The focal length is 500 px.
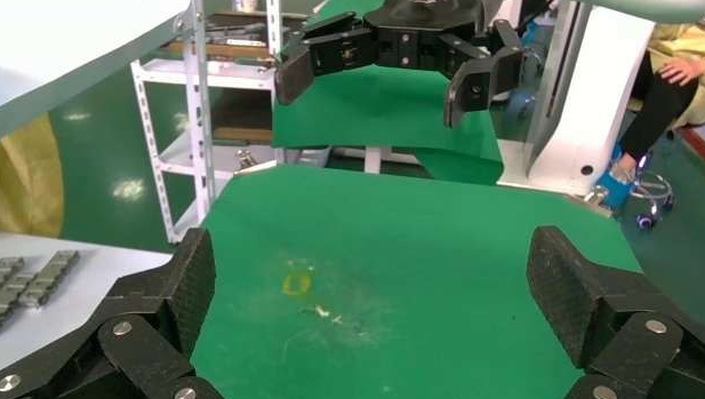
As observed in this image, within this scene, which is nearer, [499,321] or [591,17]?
[499,321]

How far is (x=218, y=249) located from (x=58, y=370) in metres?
0.539

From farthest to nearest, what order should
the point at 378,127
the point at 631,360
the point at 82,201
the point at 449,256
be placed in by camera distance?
1. the point at 82,201
2. the point at 378,127
3. the point at 449,256
4. the point at 631,360

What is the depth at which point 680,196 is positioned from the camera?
2.420m

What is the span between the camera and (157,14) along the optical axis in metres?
0.512

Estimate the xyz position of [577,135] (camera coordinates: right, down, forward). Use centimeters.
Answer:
(77.5, -22.0, 174.3)

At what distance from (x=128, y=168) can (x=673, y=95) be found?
84.63 inches

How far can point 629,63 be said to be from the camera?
1.592 metres

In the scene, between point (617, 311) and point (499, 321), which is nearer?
point (617, 311)

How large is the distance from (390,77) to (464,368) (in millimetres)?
903

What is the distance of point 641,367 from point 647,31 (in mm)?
1755

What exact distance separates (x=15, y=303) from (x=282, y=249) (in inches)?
14.35

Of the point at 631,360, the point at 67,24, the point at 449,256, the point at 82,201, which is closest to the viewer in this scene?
the point at 631,360

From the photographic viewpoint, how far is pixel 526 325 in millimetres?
552

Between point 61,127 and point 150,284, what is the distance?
2.777m

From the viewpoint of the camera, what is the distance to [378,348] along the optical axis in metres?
0.508

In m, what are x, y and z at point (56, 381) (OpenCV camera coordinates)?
(-0.057, 0.035, 0.092)

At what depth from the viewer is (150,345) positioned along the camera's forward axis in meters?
0.098

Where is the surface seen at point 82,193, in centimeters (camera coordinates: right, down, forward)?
(-111.6, -2.3, 200.9)

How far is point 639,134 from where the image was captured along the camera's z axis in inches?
69.69

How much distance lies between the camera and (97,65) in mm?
407

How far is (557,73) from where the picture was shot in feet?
5.883

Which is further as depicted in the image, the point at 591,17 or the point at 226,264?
the point at 591,17
